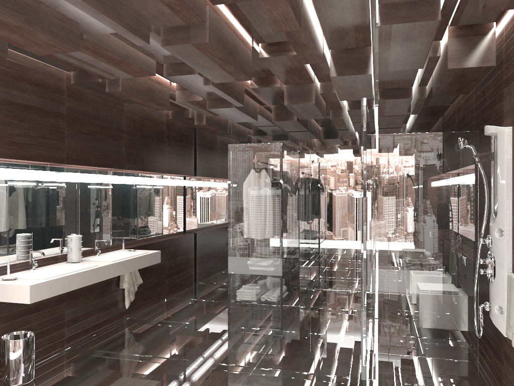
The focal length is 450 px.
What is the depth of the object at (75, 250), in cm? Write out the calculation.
Edge pixels: (74, 233), (74, 262)
Actual span ≈ 27.1 cm
Span in pixels = 262 − 233 = 29 px
Distance = focal length × actual span ÷ span in pixels = 450 × 27.1 ÷ 29 = 420.5 cm
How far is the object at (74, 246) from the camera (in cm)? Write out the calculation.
Edge pixels: (74, 233), (74, 262)
Actual span ≈ 27.2 cm
Span in pixels = 262 − 233 = 29 px
Distance = focal length × actual span ÷ span in pixels = 450 × 27.2 ÷ 29 = 422.1 cm
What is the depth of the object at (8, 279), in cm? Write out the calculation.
Edge pixels: (1, 278), (17, 278)
Actual span ≈ 11.5 cm
Span in pixels = 17 − 1 = 16 px
Distance = focal length × actual span ÷ span in pixels = 450 × 11.5 ÷ 16 = 323.4 cm
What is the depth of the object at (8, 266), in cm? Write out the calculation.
Edge pixels: (8, 258), (8, 276)
Actual span ≈ 14.1 cm
Span in pixels = 276 − 258 = 18 px
Distance = focal length × actual span ÷ span in pixels = 450 × 14.1 ÷ 18 = 352.5 cm
